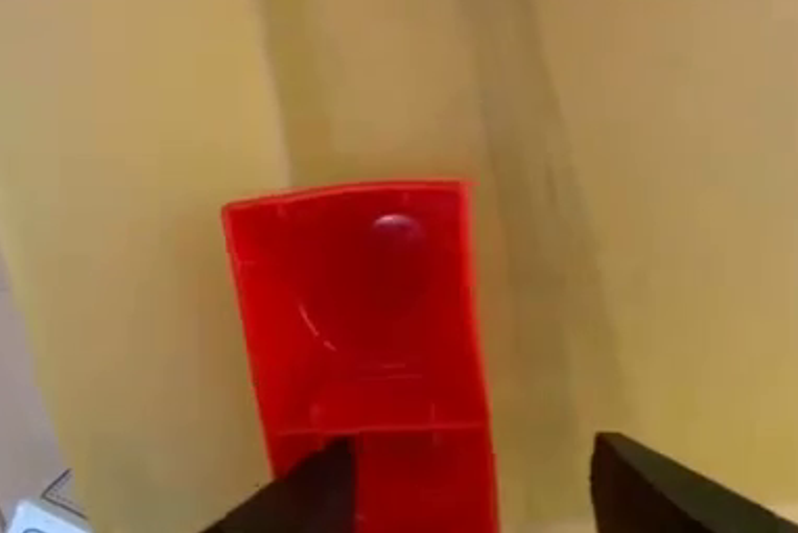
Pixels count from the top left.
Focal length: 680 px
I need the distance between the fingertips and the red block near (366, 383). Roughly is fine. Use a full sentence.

The red block near (366, 383) is located 3cm from the end effector's fingertips.

